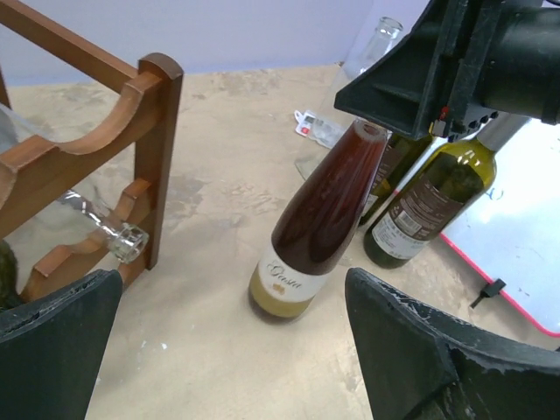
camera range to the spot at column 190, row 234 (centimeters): 49.2
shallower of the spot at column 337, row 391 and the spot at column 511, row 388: spot at column 511, row 388
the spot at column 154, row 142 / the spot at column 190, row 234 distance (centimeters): 21.8
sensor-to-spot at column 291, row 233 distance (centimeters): 36.2
